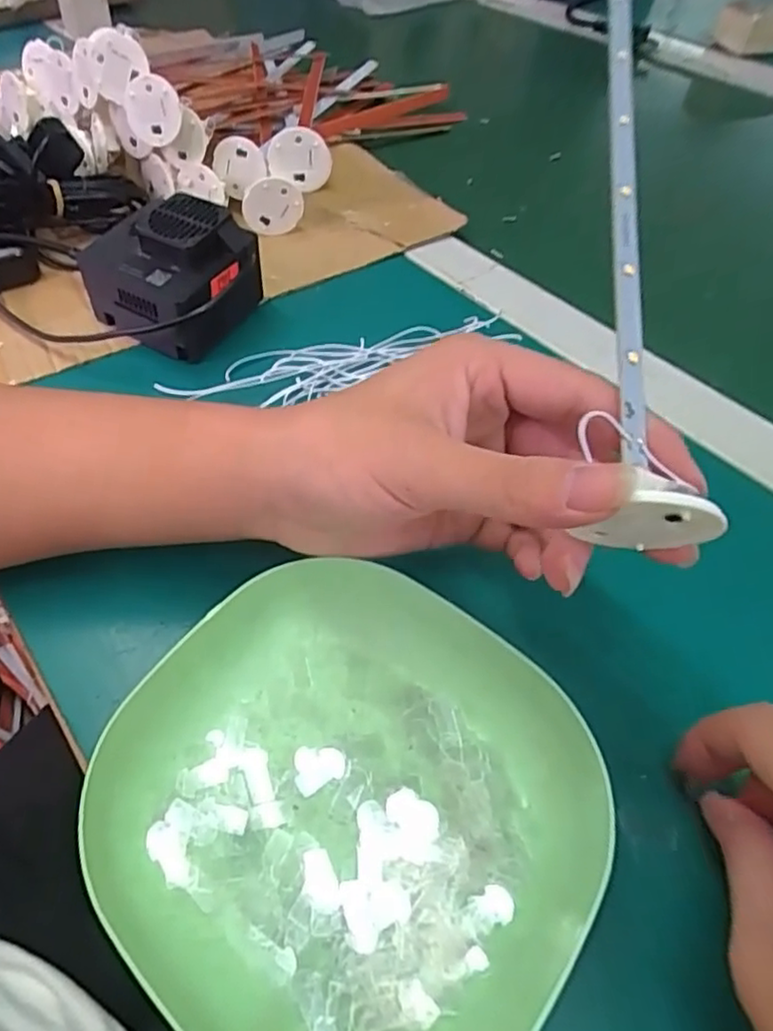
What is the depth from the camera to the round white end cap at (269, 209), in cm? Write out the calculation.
Edge pixels: (241, 206), (304, 206)
Actual span across the view ≈ 4.1 cm
Span in the image = 304 − 241 = 63 px
Focal length ≈ 660 px
Depth = focal length × actual span / span in the image = 660 × 4.1 / 63 = 43.0 cm
